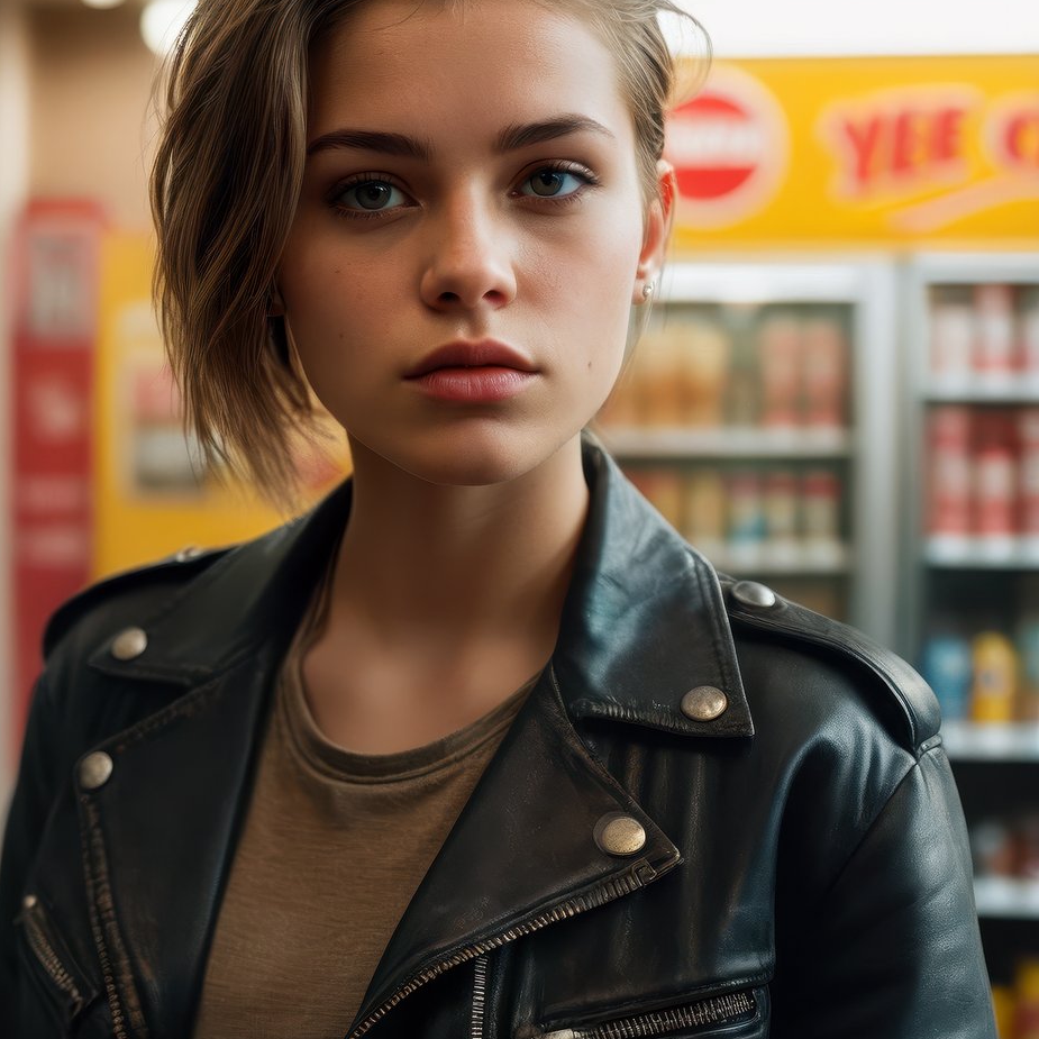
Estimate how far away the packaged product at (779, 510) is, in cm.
372.3
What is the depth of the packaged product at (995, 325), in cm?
356.8
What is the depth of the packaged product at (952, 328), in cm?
358.6
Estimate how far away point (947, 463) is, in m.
3.584
